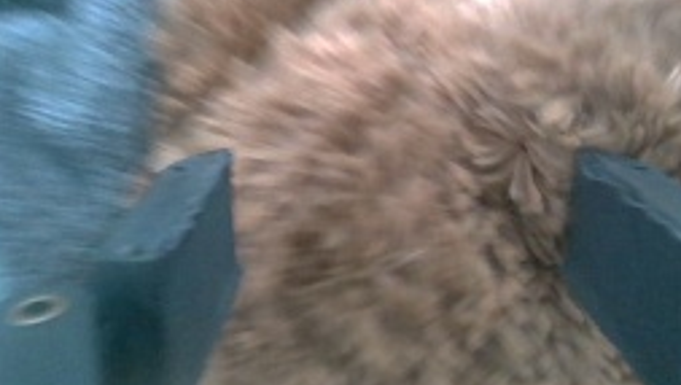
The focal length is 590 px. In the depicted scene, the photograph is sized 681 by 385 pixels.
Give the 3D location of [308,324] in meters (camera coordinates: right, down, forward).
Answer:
(-0.006, 0.025, 0.113)

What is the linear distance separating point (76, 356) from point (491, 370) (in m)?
0.07

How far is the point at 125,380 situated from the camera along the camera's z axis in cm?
7.1

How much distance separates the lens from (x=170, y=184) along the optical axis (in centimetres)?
8.8

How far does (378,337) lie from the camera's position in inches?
4.20

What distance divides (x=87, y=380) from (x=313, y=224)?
58mm

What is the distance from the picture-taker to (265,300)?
115 mm

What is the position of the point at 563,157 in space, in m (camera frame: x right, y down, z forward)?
(0.037, -0.006, 0.096)

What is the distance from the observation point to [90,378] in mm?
57

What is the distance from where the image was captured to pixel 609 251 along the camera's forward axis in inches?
3.38

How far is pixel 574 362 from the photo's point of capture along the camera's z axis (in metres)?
0.10

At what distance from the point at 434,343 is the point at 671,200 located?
0.148ft

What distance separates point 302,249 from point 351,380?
26 mm

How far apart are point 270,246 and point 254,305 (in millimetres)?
12

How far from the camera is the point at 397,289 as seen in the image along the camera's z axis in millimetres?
105

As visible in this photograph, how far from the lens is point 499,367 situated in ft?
0.33

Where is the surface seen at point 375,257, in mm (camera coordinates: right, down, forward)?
(6, 12, 107)

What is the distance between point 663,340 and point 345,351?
0.05 m
